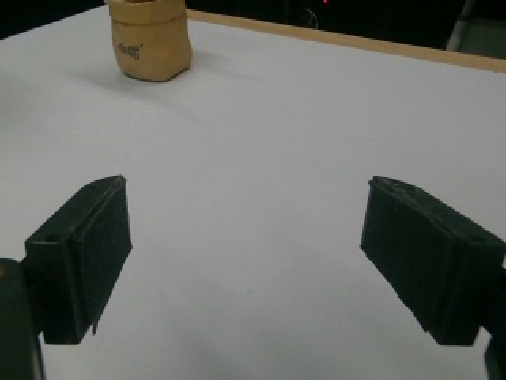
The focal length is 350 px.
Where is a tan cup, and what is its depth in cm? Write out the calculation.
Position in the image: (151, 38)
Edges: (112, 43), (187, 33)
Size in the image = sqrt((187 - 112)^2 + (43 - 33)^2) = 76 px
True size: about 7.8 cm
Depth = focal length * true size / size in the image = 350 * 7.8 / 76 = 35.9 cm
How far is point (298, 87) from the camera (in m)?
0.33
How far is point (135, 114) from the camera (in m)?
0.31
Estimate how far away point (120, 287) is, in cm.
17.5
